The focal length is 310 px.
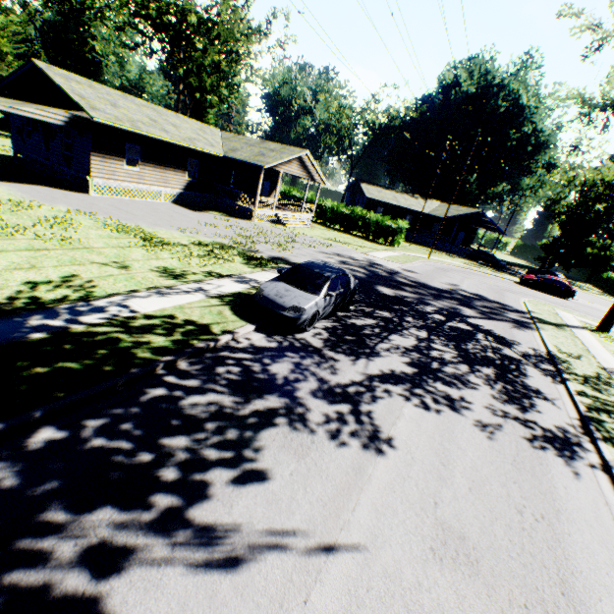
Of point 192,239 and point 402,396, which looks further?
point 192,239

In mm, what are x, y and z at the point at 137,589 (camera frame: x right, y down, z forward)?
(-1710, 2849, 3177)

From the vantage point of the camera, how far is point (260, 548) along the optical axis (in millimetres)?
3796

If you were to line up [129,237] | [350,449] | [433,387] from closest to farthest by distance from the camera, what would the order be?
[350,449], [433,387], [129,237]

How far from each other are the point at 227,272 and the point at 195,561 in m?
10.5

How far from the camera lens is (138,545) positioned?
3.52m

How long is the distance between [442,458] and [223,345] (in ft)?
17.6

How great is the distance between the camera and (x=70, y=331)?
21.6ft

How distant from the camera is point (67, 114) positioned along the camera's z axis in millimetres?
17436

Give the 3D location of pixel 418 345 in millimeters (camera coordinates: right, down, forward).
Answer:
(3888, 1326, 10865)

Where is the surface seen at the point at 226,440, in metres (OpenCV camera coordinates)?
(-1.31, 2.18, 5.14)

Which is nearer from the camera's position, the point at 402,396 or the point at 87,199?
the point at 402,396

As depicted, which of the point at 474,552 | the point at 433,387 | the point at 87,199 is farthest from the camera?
the point at 87,199

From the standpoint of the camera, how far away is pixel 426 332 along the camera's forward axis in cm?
1224

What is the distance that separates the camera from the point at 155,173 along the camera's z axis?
2295 centimetres

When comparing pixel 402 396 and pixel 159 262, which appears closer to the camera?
pixel 402 396

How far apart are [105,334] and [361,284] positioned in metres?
12.1

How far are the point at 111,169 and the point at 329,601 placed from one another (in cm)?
2444

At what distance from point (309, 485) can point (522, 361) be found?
11.0m

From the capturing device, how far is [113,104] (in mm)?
20670

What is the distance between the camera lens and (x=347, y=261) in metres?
20.9

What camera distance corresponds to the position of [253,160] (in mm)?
25098

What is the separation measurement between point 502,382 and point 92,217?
1877cm
